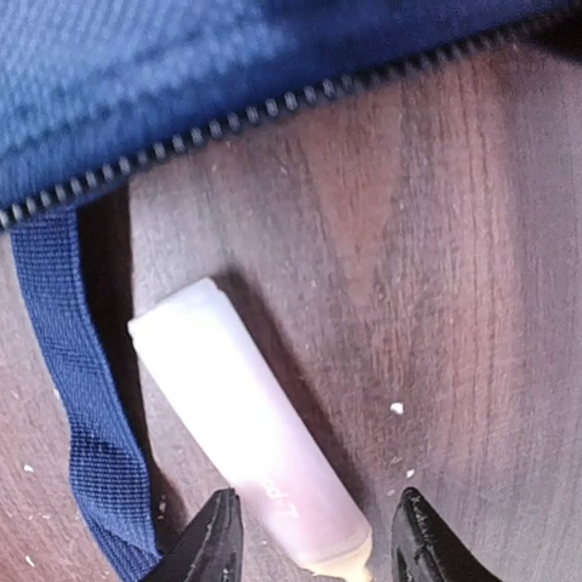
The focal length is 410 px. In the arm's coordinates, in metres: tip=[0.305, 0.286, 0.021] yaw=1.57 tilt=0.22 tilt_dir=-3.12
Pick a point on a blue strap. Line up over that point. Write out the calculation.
Blue strap: pixel (80, 400)
Where the gripper would land: (315, 508)
Gap right in the picture: about -0.062 m
Gap up in the picture: about 0.024 m
Picture right, in the arm's axes = (cos(yaw), sin(yaw)) = (cos(1.57), sin(1.57)) = (0.001, 1.000)
Picture up, in the arm's axes = (-sin(yaw), cos(yaw)) = (-1.000, 0.001)
Move = gap right * picture right + gap up * picture up = -0.062 * (0.001, 1.000) + 0.024 * (-1.000, 0.001) = (-0.024, -0.062) m
New position = tip + move = (0.305, 0.286) + (-0.024, -0.062) = (0.281, 0.224) m
Length of the move = sqrt((-0.024)^2 + (-0.062)^2) = 0.066 m
Lined up before moving (within 0.02 m)? 0.066 >= 0.02, so no
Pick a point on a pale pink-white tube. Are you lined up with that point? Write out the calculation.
Pale pink-white tube: pixel (243, 424)
Where the gripper would land: (315, 508)
Gap right in the picture: about -0.015 m
Gap up in the picture: about 0.026 m
Picture right, in the arm's axes = (cos(yaw), sin(yaw)) = (cos(1.57), sin(1.57)) = (0.001, 1.000)
Picture up, in the arm's axes = (-sin(yaw), cos(yaw)) = (-1.000, 0.001)
Move = gap right * picture right + gap up * picture up = -0.015 * (0.001, 1.000) + 0.026 * (-1.000, 0.001) = (-0.026, -0.015) m
New position = tip + move = (0.305, 0.286) + (-0.026, -0.015) = (0.279, 0.271) m
Length of the move = sqrt((-0.026)^2 + (-0.015)^2) = 0.030 m
Lined up (within 0.02 m)? 0.030 >= 0.02, so no
